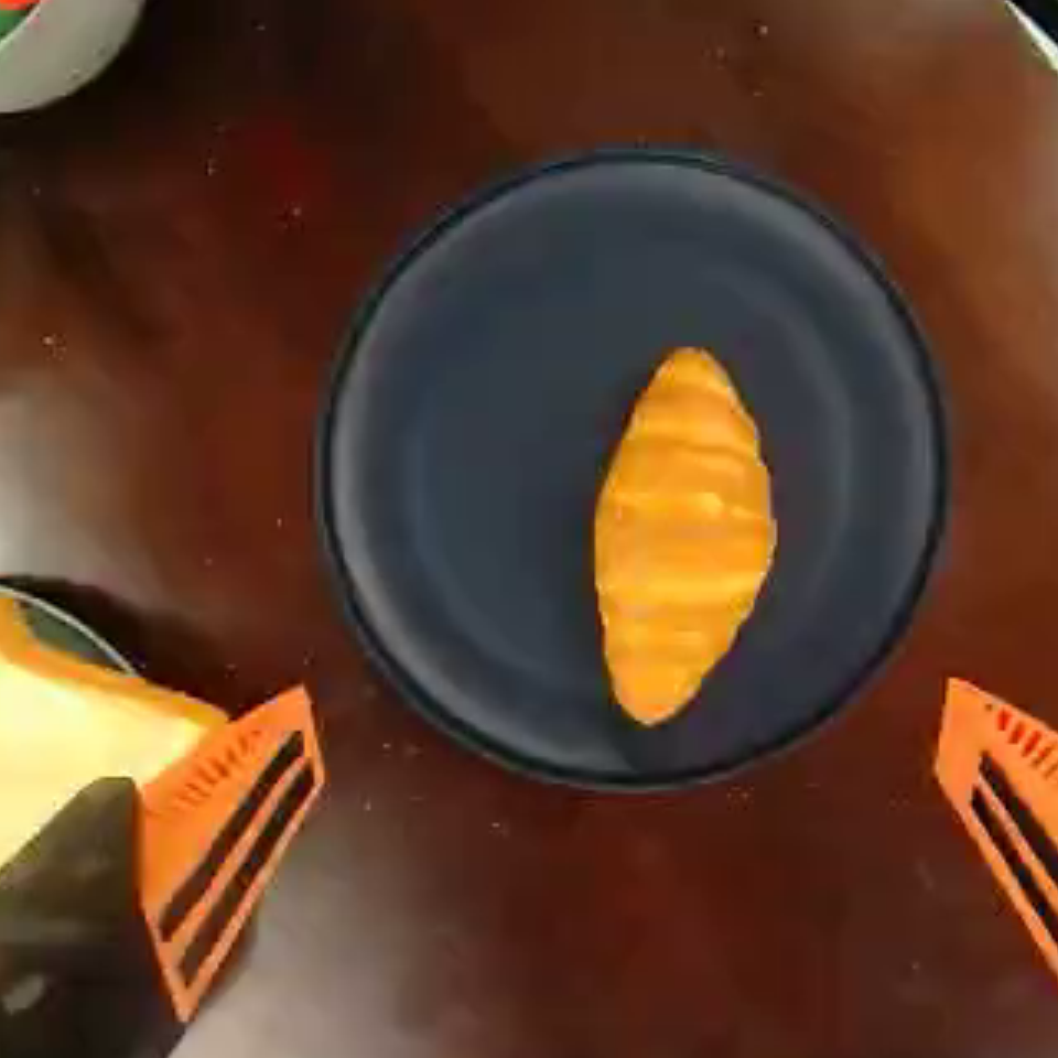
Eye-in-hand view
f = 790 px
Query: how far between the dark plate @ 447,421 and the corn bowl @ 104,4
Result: 21.9 centimeters
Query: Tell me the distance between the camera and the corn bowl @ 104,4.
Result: 32.0 centimeters
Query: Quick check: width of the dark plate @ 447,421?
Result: 25.6 centimeters
